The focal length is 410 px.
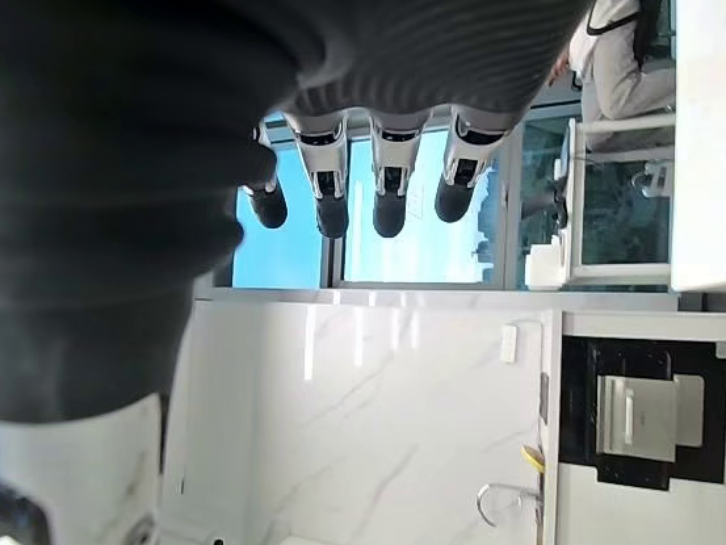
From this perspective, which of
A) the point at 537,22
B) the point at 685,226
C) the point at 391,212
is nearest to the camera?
the point at 537,22

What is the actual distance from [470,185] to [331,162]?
0.186 ft

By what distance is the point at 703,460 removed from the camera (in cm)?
161.1

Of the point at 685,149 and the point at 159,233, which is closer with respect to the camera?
the point at 159,233

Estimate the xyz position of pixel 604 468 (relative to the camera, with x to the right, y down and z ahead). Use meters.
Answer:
(0.916, 0.744, 1.557)

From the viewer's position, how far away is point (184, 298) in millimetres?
62

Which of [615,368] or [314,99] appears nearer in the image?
[314,99]

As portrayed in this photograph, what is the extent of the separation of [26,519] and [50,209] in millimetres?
41

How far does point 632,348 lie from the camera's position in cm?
156.9

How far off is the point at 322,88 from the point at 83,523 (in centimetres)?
8.0

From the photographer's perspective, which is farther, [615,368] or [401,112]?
[615,368]

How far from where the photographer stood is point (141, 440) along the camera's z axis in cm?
5.9

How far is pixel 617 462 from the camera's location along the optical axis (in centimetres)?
152.5

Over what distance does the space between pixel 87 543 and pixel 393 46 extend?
0.088 meters

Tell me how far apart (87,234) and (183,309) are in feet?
0.059

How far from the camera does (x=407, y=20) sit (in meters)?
0.063

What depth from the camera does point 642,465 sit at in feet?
4.906

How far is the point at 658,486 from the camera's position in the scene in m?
1.480

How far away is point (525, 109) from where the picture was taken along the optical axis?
0.337ft

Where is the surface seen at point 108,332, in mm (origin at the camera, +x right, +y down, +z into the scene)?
(-34, 8, 54)

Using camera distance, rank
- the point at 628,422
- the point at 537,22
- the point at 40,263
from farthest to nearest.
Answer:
the point at 628,422 > the point at 537,22 > the point at 40,263

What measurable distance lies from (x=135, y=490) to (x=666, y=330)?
208.2 centimetres

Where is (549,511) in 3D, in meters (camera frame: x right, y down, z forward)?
(0.792, 1.018, 1.734)
